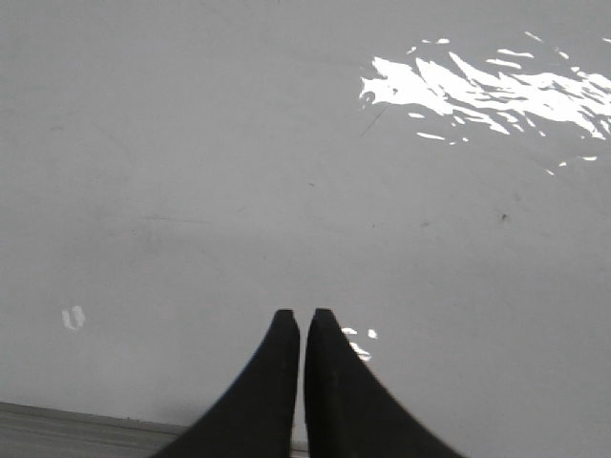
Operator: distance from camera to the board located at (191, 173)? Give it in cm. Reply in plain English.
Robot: From the lens, the board located at (191, 173) is about 20.0 centimetres away.
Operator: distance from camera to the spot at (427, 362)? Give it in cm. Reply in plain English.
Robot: From the lens, the spot at (427, 362) is about 18.0 centimetres away.
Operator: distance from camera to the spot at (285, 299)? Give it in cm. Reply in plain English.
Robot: From the lens, the spot at (285, 299) is about 18.5 centimetres away.
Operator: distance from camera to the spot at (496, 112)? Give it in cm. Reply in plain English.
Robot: From the lens, the spot at (496, 112) is about 20.5 centimetres away.
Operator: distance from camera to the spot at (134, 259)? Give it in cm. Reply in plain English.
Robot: From the lens, the spot at (134, 259) is about 19.0 centimetres away.
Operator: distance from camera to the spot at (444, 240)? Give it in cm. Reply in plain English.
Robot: From the lens, the spot at (444, 240) is about 19.0 centimetres away.
